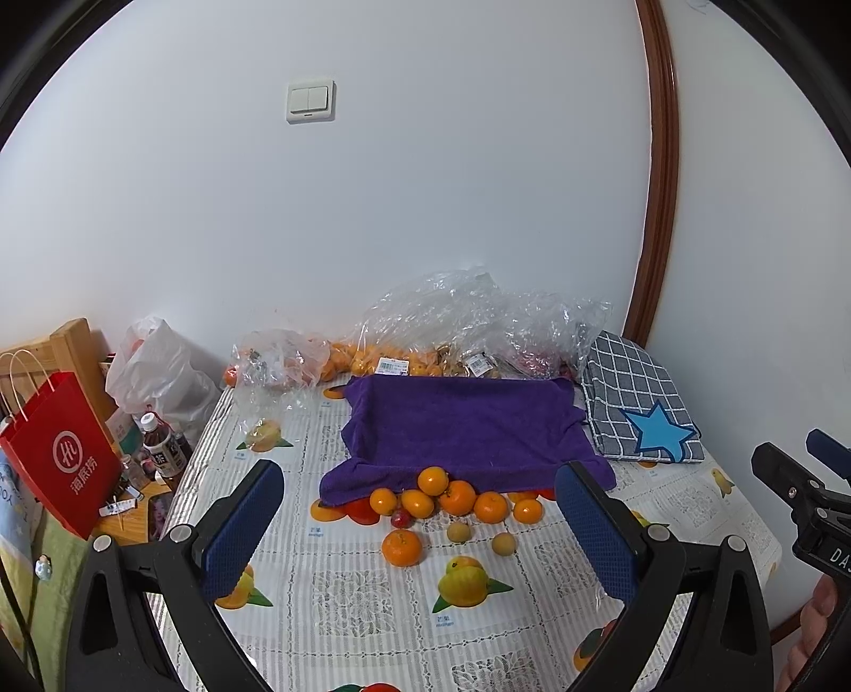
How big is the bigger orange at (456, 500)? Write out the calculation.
Physical size ≈ 4.2 cm
Edge pixels: (447, 513), (470, 484)
Apparent size = √((470 − 447)² + (513 − 484)²) = 37 px
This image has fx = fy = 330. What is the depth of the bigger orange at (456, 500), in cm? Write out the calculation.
Depth = focal length × physical size ÷ apparent size = 330 × 4.2 ÷ 37 = 37.5 cm
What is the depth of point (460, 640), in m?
0.23
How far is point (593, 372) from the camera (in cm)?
55.4
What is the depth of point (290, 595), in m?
0.25
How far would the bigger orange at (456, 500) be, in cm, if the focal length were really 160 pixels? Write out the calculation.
Depth = focal length × physical size ÷ apparent size = 160 × 4.2 ÷ 37 = 18.2 cm
